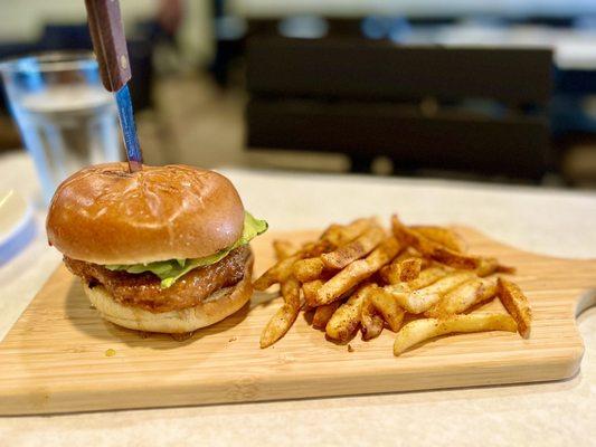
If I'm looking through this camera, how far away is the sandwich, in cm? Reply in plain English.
It's 42.5 cm away.
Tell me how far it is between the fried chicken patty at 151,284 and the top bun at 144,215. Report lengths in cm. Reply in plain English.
Best guess: 4.0 cm.
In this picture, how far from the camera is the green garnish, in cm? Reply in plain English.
The depth is 44.2 cm.
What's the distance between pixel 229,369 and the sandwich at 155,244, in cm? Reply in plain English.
~8.0 cm
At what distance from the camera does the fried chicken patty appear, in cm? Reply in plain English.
I'd estimate 43.7 cm.
